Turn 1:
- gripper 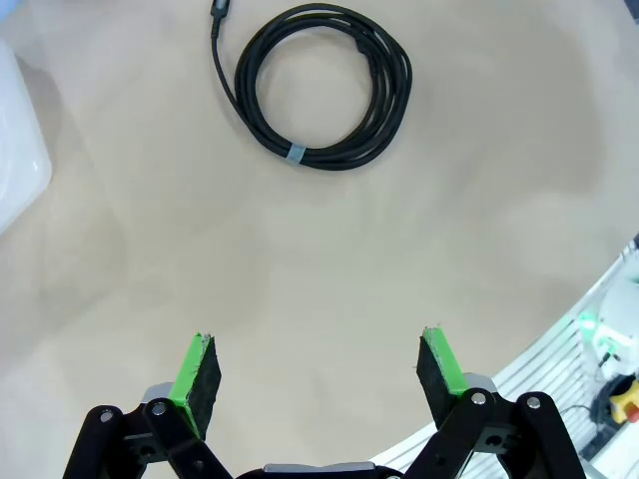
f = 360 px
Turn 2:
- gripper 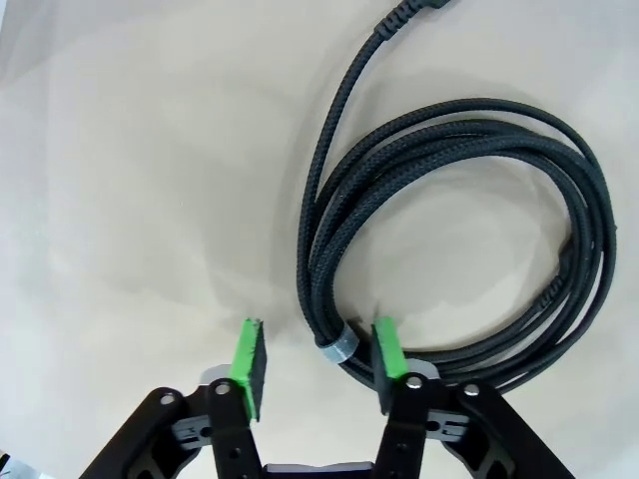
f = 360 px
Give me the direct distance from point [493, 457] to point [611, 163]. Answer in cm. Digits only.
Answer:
13.7
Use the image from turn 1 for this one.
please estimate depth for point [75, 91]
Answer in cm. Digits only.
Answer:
24.2
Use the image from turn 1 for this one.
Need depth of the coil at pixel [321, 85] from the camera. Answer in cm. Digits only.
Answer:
27.9
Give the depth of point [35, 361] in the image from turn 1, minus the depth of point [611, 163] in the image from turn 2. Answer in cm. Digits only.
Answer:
13.6
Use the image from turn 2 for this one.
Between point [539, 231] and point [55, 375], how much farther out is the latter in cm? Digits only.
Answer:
4.5
